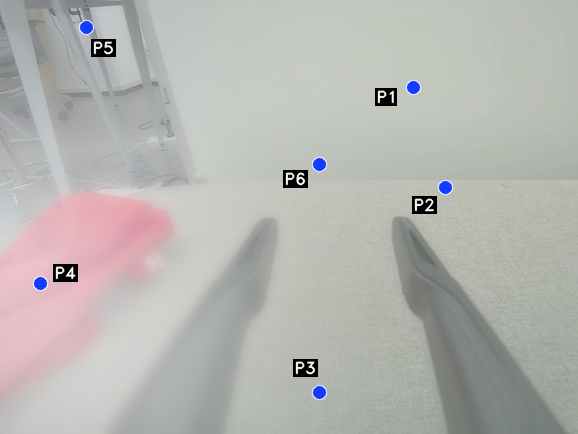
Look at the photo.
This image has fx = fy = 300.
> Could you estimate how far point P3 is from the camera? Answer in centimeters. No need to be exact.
21 centimeters
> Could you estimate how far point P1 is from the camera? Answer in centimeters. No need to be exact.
56 centimeters
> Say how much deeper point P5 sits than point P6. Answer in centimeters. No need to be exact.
144 centimeters
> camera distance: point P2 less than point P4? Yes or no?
no
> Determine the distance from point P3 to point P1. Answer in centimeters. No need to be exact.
57 centimeters
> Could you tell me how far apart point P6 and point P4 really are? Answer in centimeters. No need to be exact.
57 centimeters
